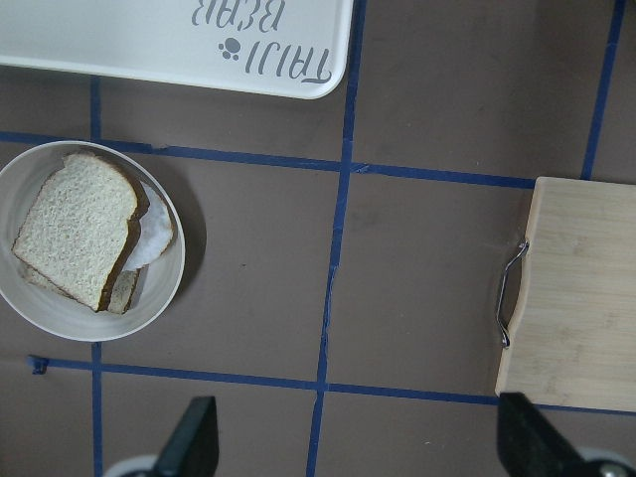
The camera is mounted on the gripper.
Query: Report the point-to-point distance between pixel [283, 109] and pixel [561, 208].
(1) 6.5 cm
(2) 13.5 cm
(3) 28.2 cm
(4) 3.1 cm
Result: 3
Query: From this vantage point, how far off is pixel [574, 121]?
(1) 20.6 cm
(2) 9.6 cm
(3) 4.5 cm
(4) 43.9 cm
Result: 4
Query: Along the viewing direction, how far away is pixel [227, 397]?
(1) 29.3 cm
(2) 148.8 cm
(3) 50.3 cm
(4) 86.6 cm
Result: 3
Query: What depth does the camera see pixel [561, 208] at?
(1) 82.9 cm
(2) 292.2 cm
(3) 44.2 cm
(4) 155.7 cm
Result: 3
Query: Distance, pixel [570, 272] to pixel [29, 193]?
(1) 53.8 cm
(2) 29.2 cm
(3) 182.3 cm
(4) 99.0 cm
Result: 1
